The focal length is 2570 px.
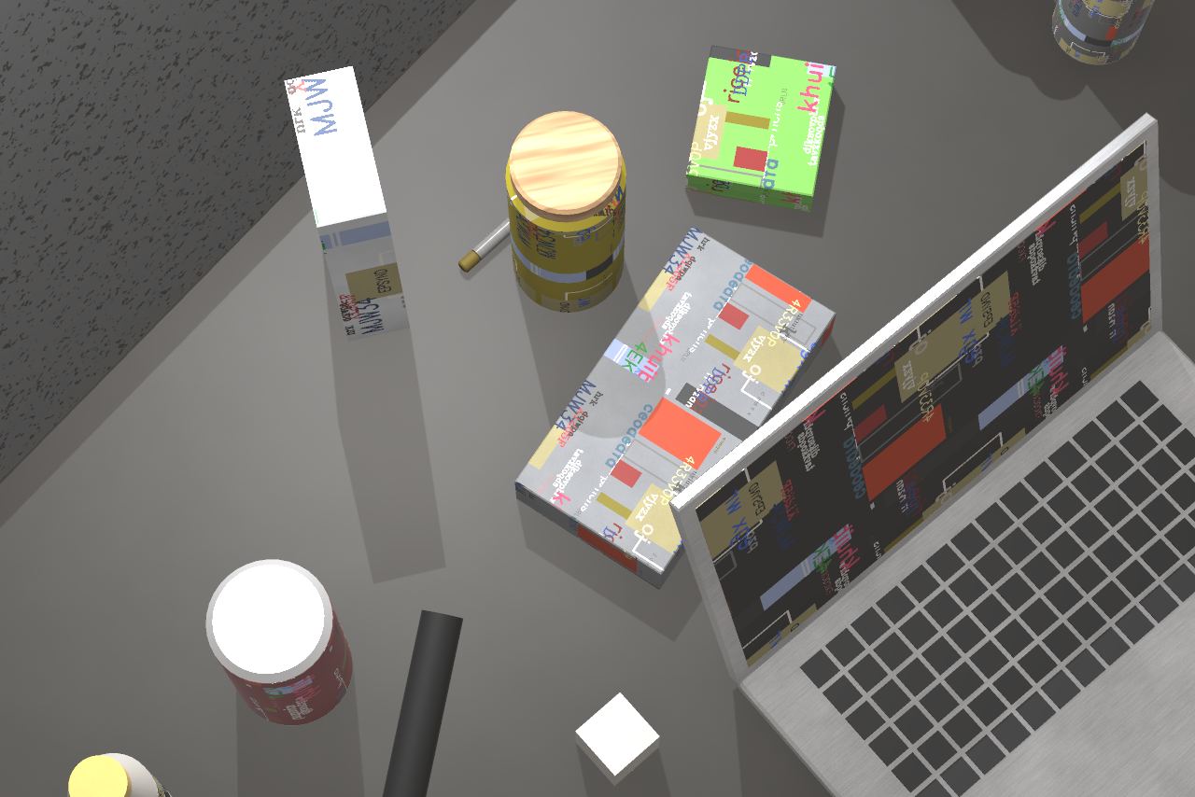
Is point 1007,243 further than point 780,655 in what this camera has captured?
No

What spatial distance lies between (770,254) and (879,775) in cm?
31.8

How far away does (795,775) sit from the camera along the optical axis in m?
1.428

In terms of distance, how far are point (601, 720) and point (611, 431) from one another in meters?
0.164

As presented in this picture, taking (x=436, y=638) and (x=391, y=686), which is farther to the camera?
(x=391, y=686)

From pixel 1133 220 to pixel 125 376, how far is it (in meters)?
0.583

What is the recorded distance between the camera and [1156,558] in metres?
1.454

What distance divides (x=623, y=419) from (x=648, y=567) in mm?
87

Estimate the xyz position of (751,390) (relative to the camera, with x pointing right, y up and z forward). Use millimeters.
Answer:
(87, 5, 1460)

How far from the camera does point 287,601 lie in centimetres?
133.4

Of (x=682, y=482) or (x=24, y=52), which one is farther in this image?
(x=24, y=52)

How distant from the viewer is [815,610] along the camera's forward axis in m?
1.435

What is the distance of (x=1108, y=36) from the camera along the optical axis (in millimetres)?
1524

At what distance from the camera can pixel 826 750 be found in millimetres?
1420

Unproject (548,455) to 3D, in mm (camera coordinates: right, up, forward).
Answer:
(-28, -32, 1448)

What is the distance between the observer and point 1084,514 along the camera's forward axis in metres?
1.462

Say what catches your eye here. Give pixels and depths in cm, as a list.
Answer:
- can (279, 641): 132.7 cm

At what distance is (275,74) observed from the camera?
6.772 ft
